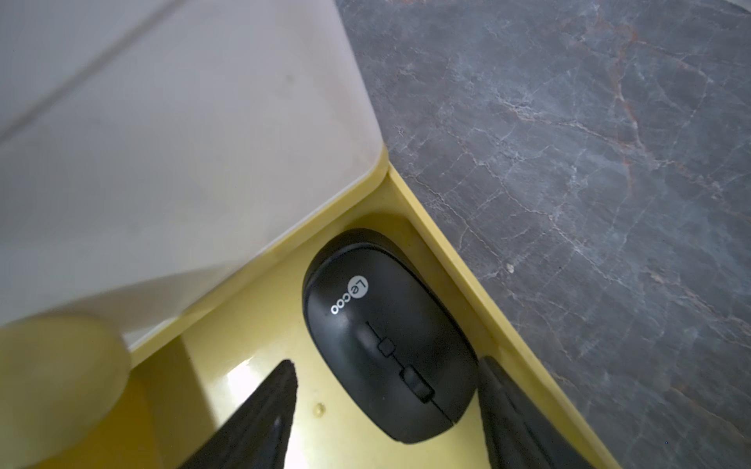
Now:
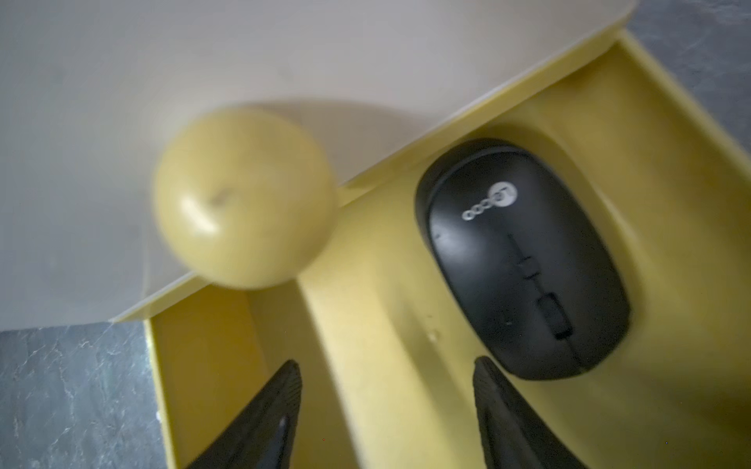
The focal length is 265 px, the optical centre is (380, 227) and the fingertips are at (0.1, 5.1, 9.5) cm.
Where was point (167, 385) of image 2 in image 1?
out of view
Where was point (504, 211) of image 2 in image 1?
[361, 301]
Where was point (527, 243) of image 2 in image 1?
[381, 327]
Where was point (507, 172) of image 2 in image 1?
[361, 267]
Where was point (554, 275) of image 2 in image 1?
[408, 350]
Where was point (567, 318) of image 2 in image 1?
[427, 383]
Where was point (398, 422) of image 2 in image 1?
out of view
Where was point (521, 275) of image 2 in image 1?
[382, 354]
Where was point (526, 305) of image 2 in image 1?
[392, 378]
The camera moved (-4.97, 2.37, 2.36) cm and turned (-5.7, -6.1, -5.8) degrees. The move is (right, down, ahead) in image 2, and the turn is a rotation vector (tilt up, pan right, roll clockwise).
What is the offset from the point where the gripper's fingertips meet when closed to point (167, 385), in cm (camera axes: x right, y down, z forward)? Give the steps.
Match in image 1: out of view, so can't triangulate
Depth by eye: about 10.1 cm
Right of the camera: about -8.2 cm
Down from the camera: about 5.6 cm
Offset = (right, down, depth) - fingertips = (-8.2, 5.6, 10.1) - (0.1, 5.1, 9.5) = (-8.3, 0.5, 0.6) cm
Between the fingers? no
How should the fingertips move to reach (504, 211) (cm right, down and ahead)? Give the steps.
Match in image 1: (361, 301)
Lens distortion: small
Corrected for the turn = (361, 301) rotated by (5.7, 6.1, 5.8) degrees = (383, 272)
Parallax in x = 383 - 504 = -121 px
Pixels from centre = 383 - 380 = 3 px
Depth = (focal length * move right - pixels from centre * move ahead) / parallax = (265 * (-4.97) - 3 * 2.36) / (-121) = (-1317.05 - 7.08) / (-121) = -1324.13 / (-121) = 10.9 cm
Right of the camera = (x - centre x) * depth / focal length = (504 - 380) * 10.9 / 265 = 5.1 cm
Down from the camera = (y - centre y) * depth / focal length = (211 - 227) * 10.9 / 265 = -0.7 cm
Offset = (right, down, depth) - fingertips = (5.1, -0.7, 10.9) - (0.1, 5.1, 9.5) = (5.0, -5.8, 1.4) cm
Between the fingers? no
